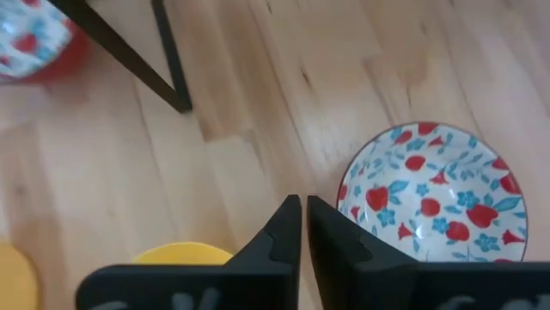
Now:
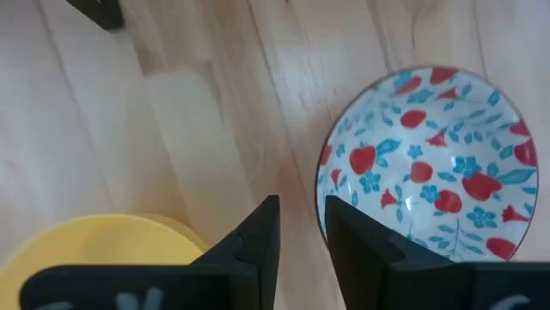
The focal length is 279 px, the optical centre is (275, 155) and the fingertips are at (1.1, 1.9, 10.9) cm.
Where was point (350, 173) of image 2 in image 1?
[368, 210]
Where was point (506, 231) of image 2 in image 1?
[508, 252]
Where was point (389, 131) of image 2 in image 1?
[397, 173]
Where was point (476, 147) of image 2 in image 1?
[471, 182]
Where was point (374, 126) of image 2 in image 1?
[383, 170]
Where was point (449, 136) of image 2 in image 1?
[448, 175]
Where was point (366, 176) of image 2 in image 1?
[382, 212]
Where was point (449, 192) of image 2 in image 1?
[456, 223]
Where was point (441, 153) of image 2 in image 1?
[444, 190]
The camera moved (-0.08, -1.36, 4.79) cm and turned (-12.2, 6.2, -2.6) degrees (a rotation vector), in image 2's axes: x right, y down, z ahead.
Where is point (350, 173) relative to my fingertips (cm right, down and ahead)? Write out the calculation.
In image 1: (368, 210)
Lens distortion: small
With the camera's turn undone = (368, 210) rotated by (12.2, -6.2, 2.6) degrees = (333, 152)
Parallax in y = 152 − 173 = -21 px
Pixels from centre = 152 − 155 = -3 px
Depth = (focal length × move down − pixels from centre × move ahead) ÷ parallax = (279 × (-1.36) − (-3) × 4.79) ÷ (-21) = (-379.44 − (-14.37)) ÷ (-21) = -365.07 ÷ (-21) = 17.4 cm
Right of the camera = (x − centre x) × depth ÷ focal length = (350 − 275) × 17.4 ÷ 279 = 4.7 cm
Down from the camera = (y − centre y) × depth ÷ focal length = (173 − 155) × 17.4 ÷ 279 = 1.1 cm
Offset = (right, down, depth) − fingertips = (4.7, 1.1, 17.4) − (1.1, 1.9, 10.9) = (3.6, -0.8, 6.5) cm
Between the fingers? no
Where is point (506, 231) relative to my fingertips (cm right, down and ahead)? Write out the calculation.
In image 1: (508, 252)
Lens distortion: small
With the camera's turn undone = (508, 252) rotated by (12.2, -6.2, 2.6) degrees = (449, 193)
Parallax in x = 449 − 506 = -57 px
Pixels from centre = 449 − 275 = 174 px
Depth = (focal length × move right − pixels from centre × move ahead) ÷ parallax = (279 × (-0.08) − 174 × 4.79) ÷ (-57) = (-22.32 − 833.46) ÷ (-57) = -855.78 ÷ (-57) = 15.0 cm
Right of the camera ≈ 12.6 cm
Down from the camera ≈ 4.1 cm
Offset = (right, down, depth) − fingertips = (12.6, 4.1, 15.0) − (1.1, 1.9, 10.9) = (11.5, 2.2, 4.1) cm
Between the fingers? no
